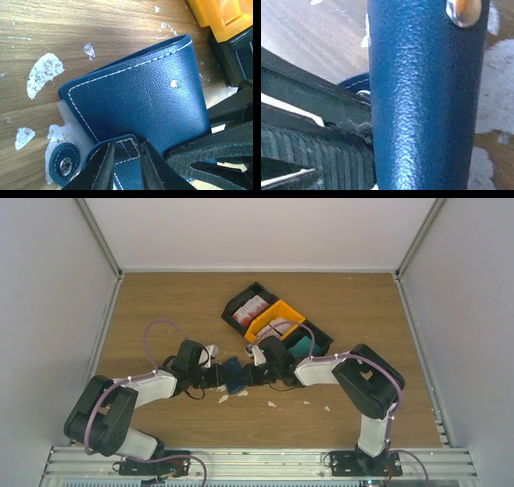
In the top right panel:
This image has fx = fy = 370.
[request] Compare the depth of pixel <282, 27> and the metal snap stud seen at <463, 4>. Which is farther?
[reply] Pixel <282, 27>.
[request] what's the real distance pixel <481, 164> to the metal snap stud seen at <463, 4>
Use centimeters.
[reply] 6.6 cm.
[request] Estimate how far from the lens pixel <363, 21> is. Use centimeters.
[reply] 15.8 cm.
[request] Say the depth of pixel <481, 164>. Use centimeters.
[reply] 10.9 cm.
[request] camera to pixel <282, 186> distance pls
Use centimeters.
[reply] 10.5 cm.
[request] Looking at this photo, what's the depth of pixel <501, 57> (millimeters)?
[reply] 105 mm.
